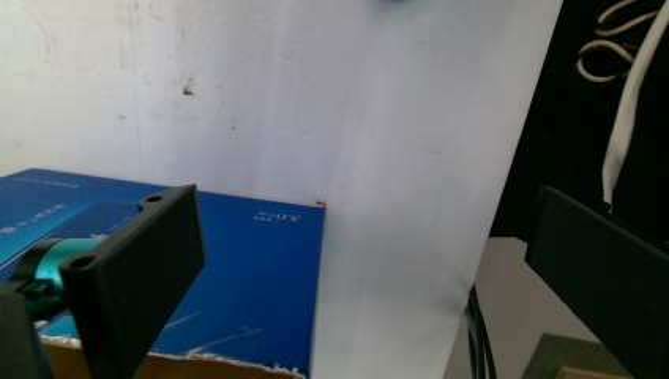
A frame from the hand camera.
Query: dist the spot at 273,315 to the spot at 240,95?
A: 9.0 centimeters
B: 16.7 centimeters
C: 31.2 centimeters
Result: B
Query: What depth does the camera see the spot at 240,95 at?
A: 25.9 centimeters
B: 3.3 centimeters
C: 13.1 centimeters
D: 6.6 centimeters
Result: A
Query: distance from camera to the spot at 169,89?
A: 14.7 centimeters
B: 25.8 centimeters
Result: B
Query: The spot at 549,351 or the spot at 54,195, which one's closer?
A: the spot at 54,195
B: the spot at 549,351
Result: A
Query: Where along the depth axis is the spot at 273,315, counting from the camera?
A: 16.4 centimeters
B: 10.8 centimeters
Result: A
